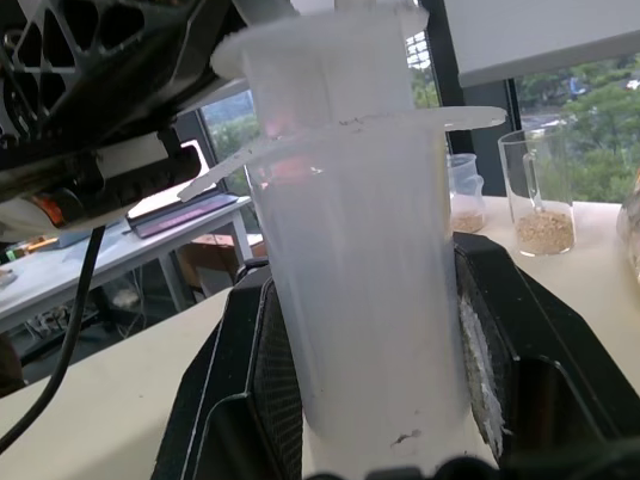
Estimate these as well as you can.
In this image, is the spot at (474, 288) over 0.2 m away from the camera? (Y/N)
N
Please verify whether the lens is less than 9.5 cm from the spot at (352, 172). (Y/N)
Y
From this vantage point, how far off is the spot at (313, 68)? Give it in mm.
Around 70 mm.
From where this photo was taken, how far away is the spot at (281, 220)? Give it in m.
Looks like 0.077 m.
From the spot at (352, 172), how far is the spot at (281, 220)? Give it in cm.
About 1.5 cm, straight-line.
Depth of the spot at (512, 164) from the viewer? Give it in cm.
Approximately 47.2 cm.
